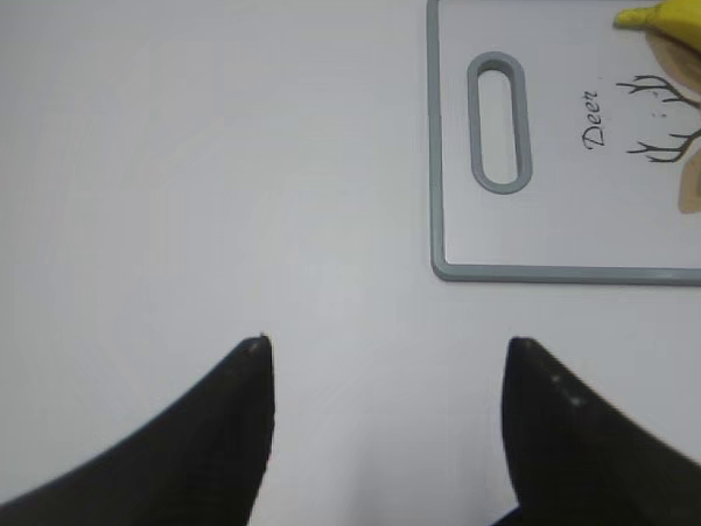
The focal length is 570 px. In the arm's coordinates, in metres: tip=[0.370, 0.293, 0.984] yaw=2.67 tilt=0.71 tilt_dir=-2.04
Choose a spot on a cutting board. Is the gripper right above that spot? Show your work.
Cutting board: pixel (621, 190)
Spot straight below the gripper: (379, 418)
Gap right in the image ≈ 0.157 m
Gap up in the image ≈ 0.144 m
Image right, in the arm's axes = (cos(yaw), sin(yaw)) = (cos(2.67), sin(2.67)) = (-0.891, 0.454)
Image up, in the arm's axes = (-sin(yaw), cos(yaw)) = (-0.454, -0.891)
Move = gap right · image right + gap up · image up = 0.157 · (-0.891, 0.454) + 0.144 · (-0.454, -0.891) = (-0.205, -0.057) m
Goal = tip + move = (0.370, 0.293) + (-0.205, -0.057) = (0.165, 0.236) m
Length of the move = √((-0.205)² + (-0.057)²) = 0.213 m
Lined up (within 0.02 m)? 0.213 ≥ 0.02, so no
